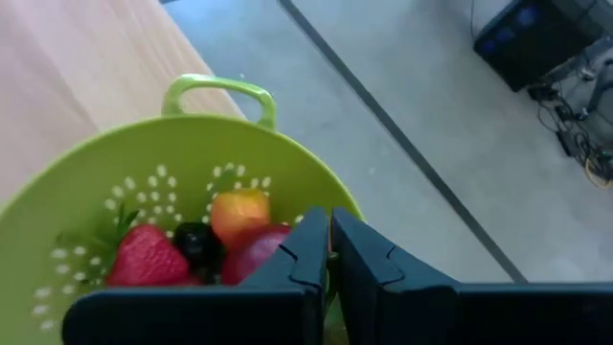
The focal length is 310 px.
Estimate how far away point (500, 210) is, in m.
1.703
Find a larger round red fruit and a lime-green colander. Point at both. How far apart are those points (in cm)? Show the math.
Larger round red fruit: at (245, 258), depth ≈ 13.5 cm
Lime-green colander: at (156, 167), depth ≈ 14.8 cm
Gap in the image plane ≈ 6.0 cm
Depth gap = 14.8 − 13.5 = 1.3 cm
Distance = √(gap in the image plane² + depth gap²) = √(6.0² + 1.3²) = 6.1 cm
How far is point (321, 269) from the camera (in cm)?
6.5
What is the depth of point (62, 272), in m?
0.129
